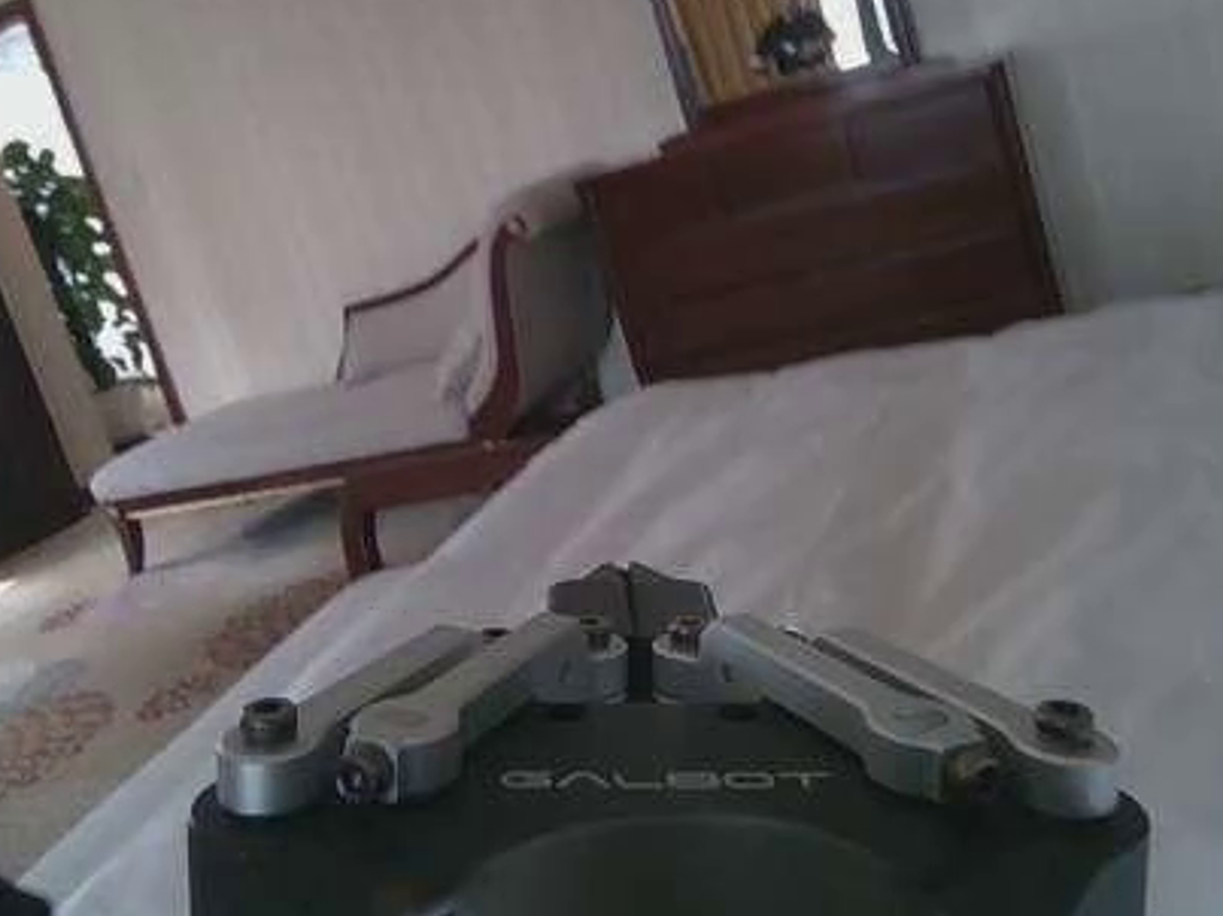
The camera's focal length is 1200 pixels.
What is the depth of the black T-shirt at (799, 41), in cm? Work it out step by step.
True size ≈ 21.9 cm
Opposite edges: (756, 51), (833, 34)
Size in pixels = √((833 - 756)² + (51 - 34)²) = 79 px
Depth = focal length × true size / size in pixels = 1200 × 21.9 / 79 = 332.7 cm
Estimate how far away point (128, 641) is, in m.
3.313
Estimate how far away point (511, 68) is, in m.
3.733
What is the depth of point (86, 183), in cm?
447.4
